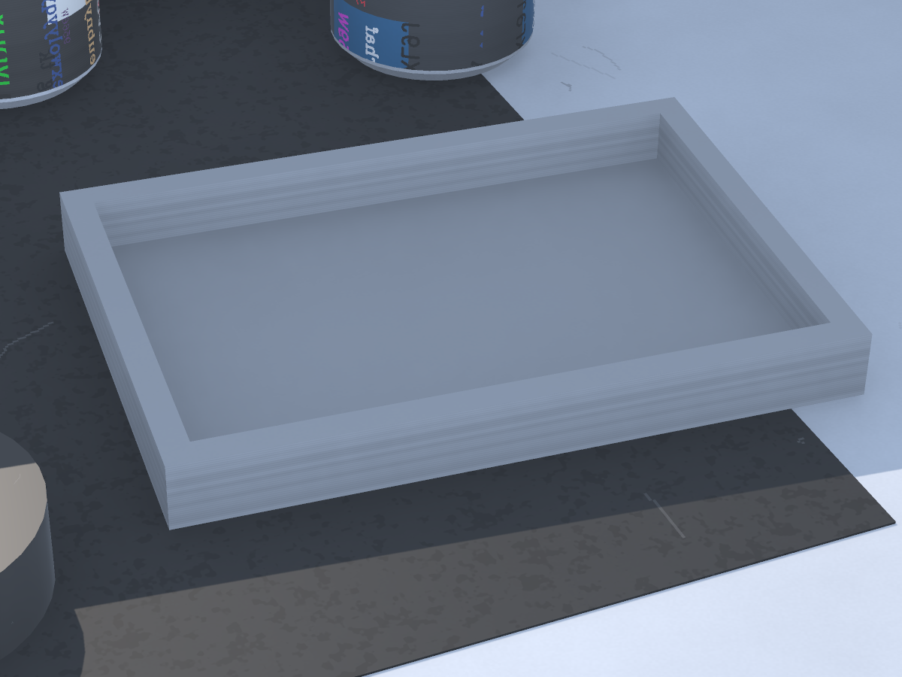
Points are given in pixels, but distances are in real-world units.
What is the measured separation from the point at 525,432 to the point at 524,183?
0.337ft

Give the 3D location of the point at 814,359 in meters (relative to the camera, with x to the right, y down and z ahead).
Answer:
(0.075, 0.004, 0.494)

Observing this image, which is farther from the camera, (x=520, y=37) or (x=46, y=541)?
(x=520, y=37)

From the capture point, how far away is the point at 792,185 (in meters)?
0.57

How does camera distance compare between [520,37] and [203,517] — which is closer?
[203,517]

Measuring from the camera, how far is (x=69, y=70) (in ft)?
1.96

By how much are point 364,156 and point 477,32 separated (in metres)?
0.07

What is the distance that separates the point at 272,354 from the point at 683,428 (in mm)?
88

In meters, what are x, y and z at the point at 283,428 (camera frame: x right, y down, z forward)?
(-0.032, 0.017, 0.466)

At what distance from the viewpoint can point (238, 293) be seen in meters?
0.53

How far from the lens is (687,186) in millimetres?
561

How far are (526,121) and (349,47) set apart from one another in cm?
6.9

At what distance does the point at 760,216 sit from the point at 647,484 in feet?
0.27

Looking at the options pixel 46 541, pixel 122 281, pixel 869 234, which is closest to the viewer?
pixel 46 541

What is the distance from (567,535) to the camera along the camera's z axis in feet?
1.52

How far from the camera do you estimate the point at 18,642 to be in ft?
1.43

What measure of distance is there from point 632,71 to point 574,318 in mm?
120

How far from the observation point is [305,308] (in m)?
0.52

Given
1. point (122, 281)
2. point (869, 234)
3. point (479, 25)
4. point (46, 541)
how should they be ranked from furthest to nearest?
point (479, 25) > point (869, 234) > point (122, 281) > point (46, 541)

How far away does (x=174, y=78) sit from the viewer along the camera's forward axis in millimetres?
612

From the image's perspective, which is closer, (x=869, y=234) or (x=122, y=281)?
(x=122, y=281)

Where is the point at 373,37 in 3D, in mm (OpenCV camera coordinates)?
(-19, -76, 606)

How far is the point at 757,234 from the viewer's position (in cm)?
52.7
